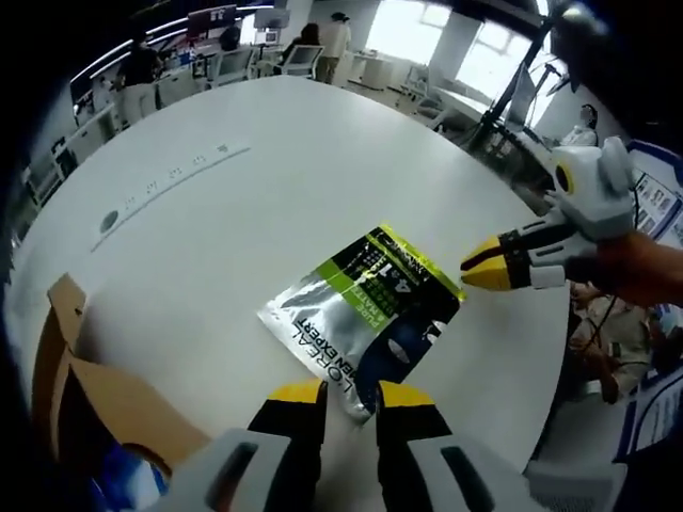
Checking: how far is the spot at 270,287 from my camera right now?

roughly 18.2 centimetres

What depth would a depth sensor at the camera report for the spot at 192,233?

roughly 19.0 centimetres

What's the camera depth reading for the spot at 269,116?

roughly 34.6 centimetres

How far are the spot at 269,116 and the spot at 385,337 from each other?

roughly 45.4 centimetres

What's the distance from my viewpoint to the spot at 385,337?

roughly 17.9 centimetres

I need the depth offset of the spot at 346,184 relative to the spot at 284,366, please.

roughly 11.4 centimetres

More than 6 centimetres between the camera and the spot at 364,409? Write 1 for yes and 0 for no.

1

